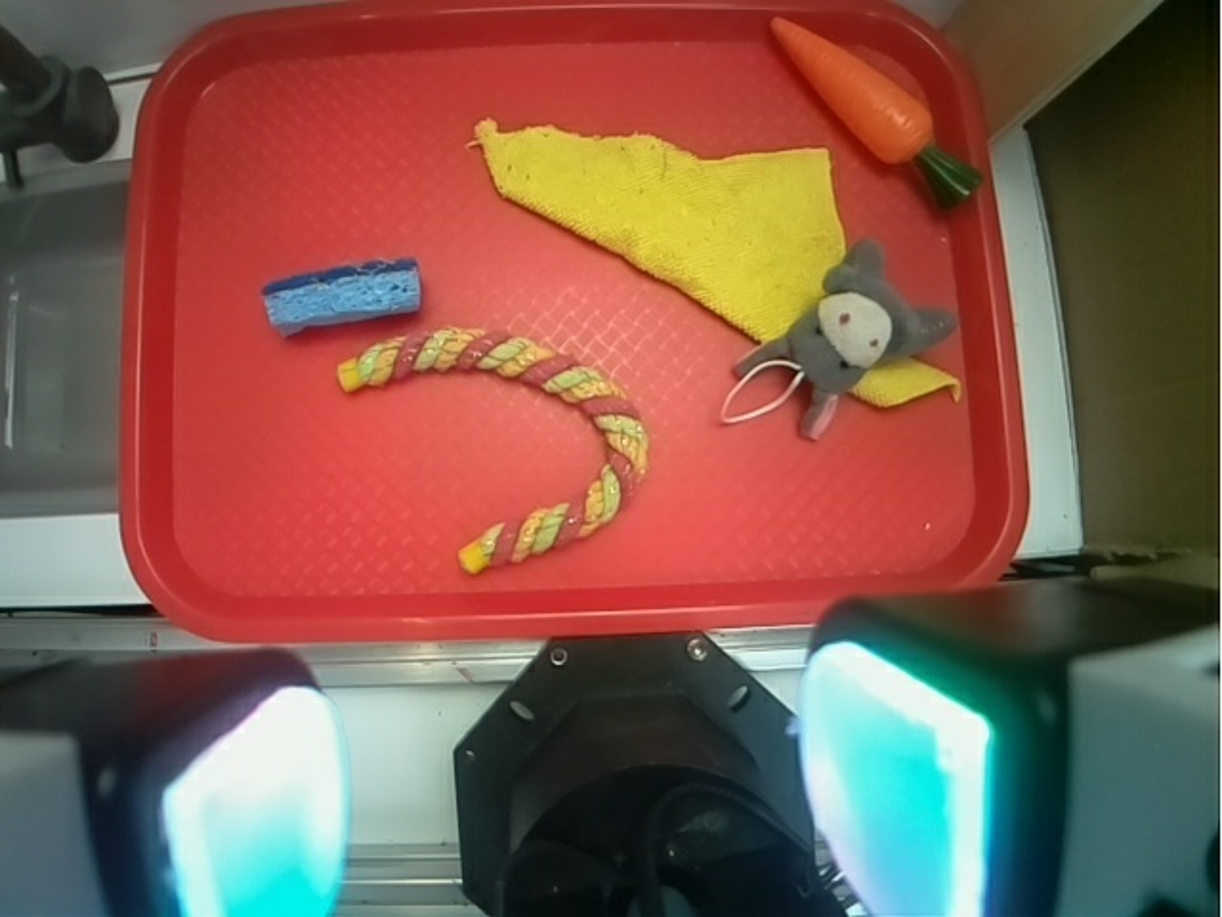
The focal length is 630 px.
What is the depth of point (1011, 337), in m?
0.280
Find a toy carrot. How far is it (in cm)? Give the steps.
Location: (871, 106)
Endpoints: (849, 131), (896, 84)
Span in pixels = √((896 - 849)² + (131 - 84)²) = 66 px
Real span ≈ 2.9 cm
Depth = focal length · real span / span in pixels = 630 · 2.9 / 66 = 27.7 cm
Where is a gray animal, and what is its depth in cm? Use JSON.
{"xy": [854, 339], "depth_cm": 24.8}
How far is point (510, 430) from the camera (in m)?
0.284
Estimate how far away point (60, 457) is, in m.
0.282
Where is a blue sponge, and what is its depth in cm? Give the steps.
Location: (342, 295)
Endpoints: (267, 309), (421, 282)
Span in pixels = √((421 - 267)² + (309 - 282)²) = 156 px
Real span ≈ 6.6 cm
Depth = focal length · real span / span in pixels = 630 · 6.6 / 156 = 26.7 cm
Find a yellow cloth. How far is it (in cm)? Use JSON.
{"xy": [707, 222], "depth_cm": 28.4}
